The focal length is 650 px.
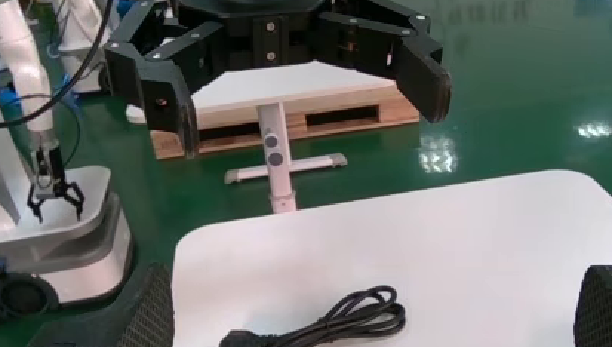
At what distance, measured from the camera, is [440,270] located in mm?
753

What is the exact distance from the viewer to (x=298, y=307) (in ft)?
2.310

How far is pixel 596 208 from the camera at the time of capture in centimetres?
85.5

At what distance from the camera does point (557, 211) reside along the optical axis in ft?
2.807

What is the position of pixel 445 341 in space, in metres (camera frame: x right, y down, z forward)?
(0.143, 0.173, 0.644)

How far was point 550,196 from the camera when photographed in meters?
0.887

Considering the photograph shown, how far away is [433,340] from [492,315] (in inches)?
3.08

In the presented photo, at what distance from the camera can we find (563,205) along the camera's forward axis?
86.5 cm

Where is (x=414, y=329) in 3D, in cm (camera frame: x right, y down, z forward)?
(11.4, 16.5, 66.5)

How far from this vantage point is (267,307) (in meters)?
0.707

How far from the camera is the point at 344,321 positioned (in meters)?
0.655

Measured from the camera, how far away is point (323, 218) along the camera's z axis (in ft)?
2.831

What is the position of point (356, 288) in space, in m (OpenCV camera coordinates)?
(0.058, 0.132, 0.730)
